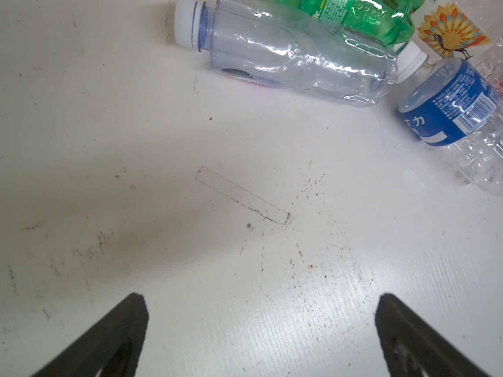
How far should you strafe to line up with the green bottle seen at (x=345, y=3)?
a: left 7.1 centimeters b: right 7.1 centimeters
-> b
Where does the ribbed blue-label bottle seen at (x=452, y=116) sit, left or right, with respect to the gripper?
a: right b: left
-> a
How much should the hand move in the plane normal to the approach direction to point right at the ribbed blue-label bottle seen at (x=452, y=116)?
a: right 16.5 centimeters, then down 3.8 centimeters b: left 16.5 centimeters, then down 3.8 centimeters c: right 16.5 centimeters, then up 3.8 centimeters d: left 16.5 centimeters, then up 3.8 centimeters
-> c
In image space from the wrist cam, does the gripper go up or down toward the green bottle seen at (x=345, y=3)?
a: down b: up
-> b
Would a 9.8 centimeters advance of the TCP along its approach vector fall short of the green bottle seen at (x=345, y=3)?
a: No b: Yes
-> b
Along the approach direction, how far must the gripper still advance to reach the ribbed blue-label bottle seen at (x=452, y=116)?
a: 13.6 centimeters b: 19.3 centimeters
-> a
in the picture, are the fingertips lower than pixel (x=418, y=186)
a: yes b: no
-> a
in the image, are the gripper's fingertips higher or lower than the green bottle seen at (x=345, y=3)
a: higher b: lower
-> b
